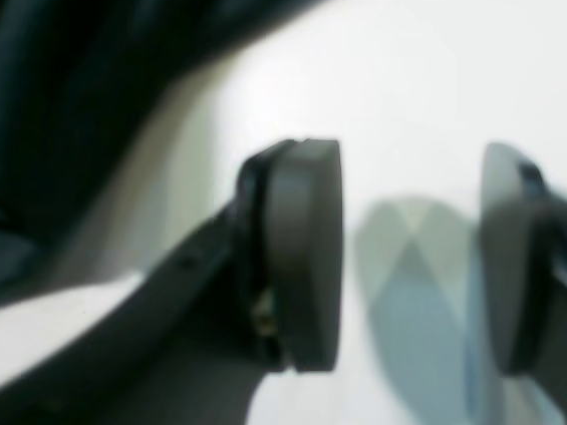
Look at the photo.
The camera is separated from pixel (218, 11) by 149 millimetres.
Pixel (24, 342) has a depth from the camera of 146 millimetres.
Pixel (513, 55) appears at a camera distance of 119 millimetres.
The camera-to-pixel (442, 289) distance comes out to 115 millimetres.
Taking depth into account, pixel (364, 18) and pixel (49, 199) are 88 millimetres apart.
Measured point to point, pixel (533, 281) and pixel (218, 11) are 107 millimetres apart.
